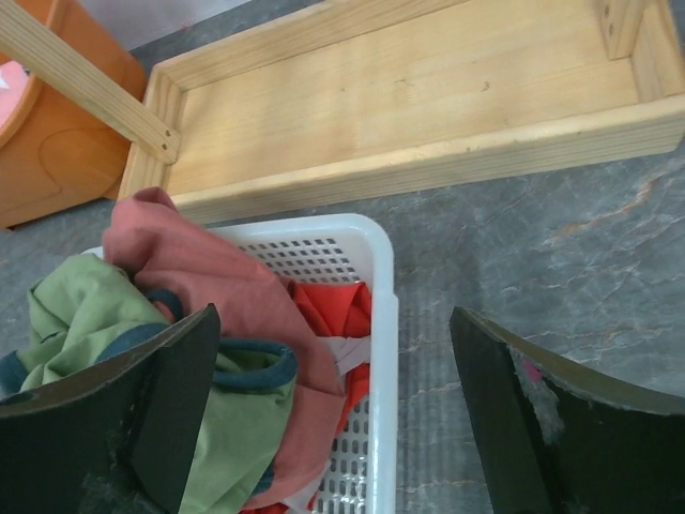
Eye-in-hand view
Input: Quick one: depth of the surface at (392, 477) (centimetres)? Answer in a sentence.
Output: From the viewpoint of this photo, the surface at (392, 477) is 23.6 centimetres away.
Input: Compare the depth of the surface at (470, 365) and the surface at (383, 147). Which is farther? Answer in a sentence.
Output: As for the surface at (470, 365) and the surface at (383, 147), the farther away is the surface at (383, 147).
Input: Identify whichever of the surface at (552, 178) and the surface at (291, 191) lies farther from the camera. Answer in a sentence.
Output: Comparing the surface at (291, 191) and the surface at (552, 178), the more distant object is the surface at (291, 191).
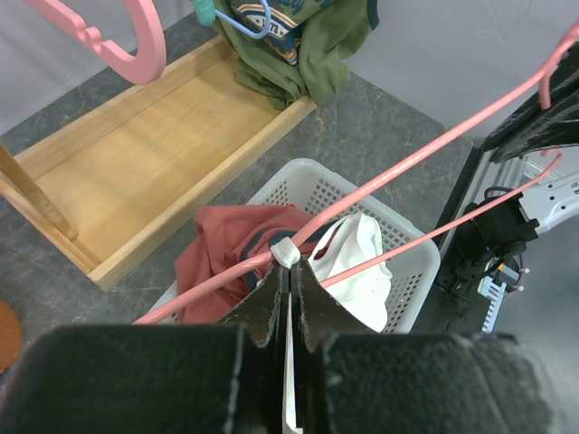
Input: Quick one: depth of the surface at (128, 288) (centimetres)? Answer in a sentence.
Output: From the viewpoint of this photo, the surface at (128, 288) is 50.9 centimetres away.
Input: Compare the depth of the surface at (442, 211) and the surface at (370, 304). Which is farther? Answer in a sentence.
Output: As for the surface at (442, 211) and the surface at (370, 304), the farther away is the surface at (442, 211).
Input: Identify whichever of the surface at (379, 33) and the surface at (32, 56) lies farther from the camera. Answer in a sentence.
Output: Comparing the surface at (32, 56) and the surface at (379, 33), the more distant object is the surface at (379, 33).
